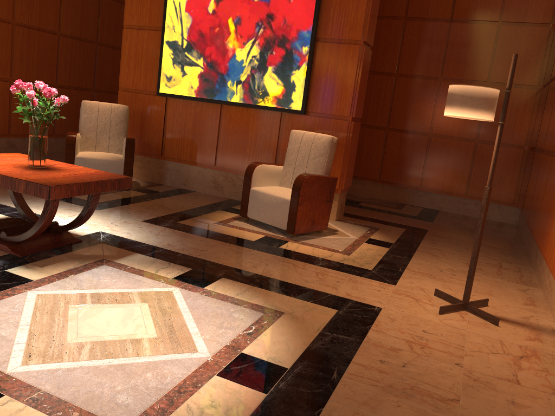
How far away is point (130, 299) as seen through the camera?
106 inches

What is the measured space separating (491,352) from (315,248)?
1816mm

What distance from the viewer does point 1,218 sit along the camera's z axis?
3892mm

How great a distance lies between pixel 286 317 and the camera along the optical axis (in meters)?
2.72

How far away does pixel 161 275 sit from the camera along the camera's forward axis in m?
3.10

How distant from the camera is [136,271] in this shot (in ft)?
10.2

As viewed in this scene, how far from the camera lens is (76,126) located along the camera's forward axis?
26.7ft

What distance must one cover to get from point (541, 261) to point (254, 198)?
262cm

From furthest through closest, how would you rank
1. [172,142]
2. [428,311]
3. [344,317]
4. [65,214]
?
1. [172,142]
2. [65,214]
3. [428,311]
4. [344,317]

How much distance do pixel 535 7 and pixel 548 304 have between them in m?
4.48

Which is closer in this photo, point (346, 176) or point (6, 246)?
point (6, 246)

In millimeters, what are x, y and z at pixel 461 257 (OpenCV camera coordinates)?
(1741, 646, 4545)

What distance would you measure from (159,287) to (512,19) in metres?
5.93

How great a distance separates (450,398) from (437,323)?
84cm

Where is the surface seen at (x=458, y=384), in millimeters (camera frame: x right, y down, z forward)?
(843, 909, 2232)

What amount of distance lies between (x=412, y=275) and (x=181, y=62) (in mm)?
3788

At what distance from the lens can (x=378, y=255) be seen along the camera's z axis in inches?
166

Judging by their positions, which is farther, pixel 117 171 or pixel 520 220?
pixel 520 220

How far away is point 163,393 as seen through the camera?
187cm

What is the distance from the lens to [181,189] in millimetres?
6102

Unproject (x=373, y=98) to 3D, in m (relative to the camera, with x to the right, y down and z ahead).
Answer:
(1.45, -1.35, 7.23)

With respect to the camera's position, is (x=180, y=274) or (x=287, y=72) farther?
(x=287, y=72)

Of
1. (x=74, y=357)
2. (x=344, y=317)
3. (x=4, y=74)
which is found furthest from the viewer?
(x=4, y=74)
